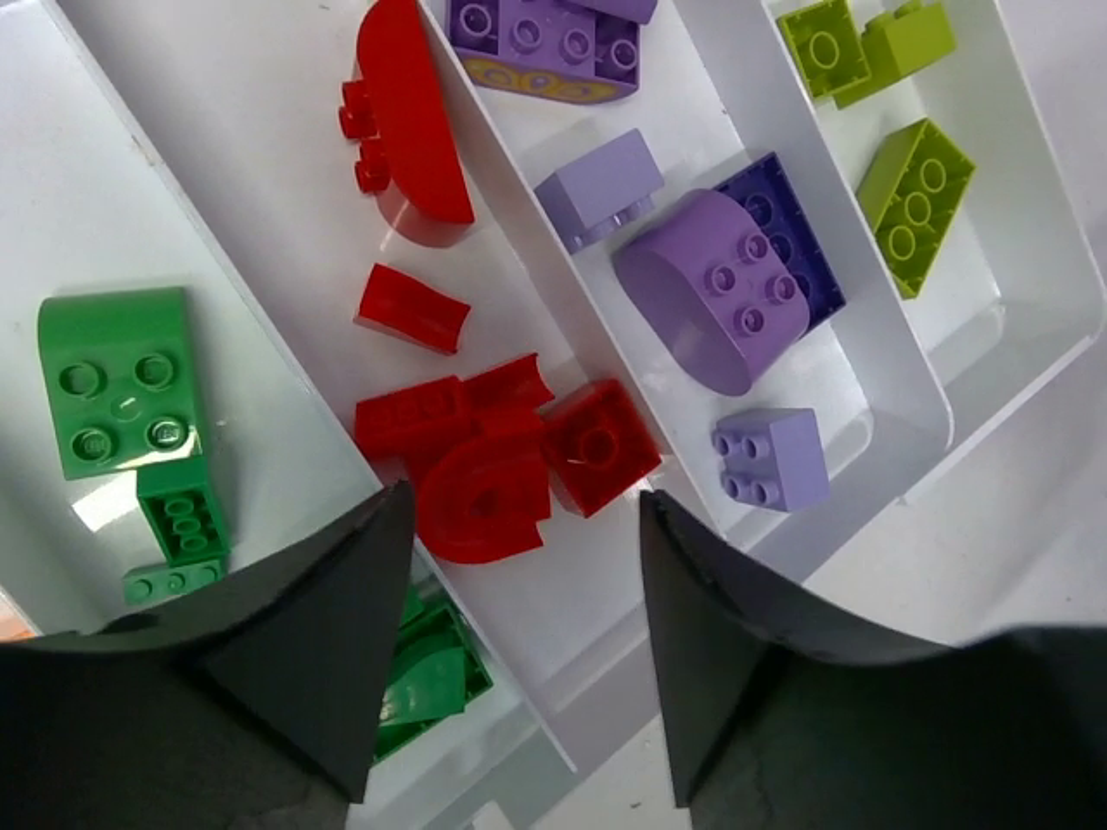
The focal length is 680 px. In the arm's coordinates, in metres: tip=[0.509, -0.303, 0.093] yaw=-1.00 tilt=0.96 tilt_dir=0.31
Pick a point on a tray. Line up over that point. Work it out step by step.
Tray: at (1038, 227)
Where the gripper would land: (473, 486)
Gap right in the image ≈ 0.237 m
Gap up in the image ≈ 0.104 m
Image right, in the arm's axes = (cos(yaw), sin(yaw)) = (cos(-1.00), sin(-1.00)) = (0.540, -0.841)
Image up, in the arm's axes = (-sin(yaw), cos(yaw)) = (0.841, 0.540)
Move = gap right · image right + gap up · image up = 0.237 · (0.540, -0.841) + 0.104 · (0.841, 0.540) = (0.215, -0.143) m
Goal = tip + move = (0.509, -0.303) + (0.215, -0.143) = (0.724, -0.446) m
Length of the move = √(0.215² + (-0.143)²) = 0.258 m
Lined up before moving (within 0.02 m)? 0.258 ≥ 0.02, so no
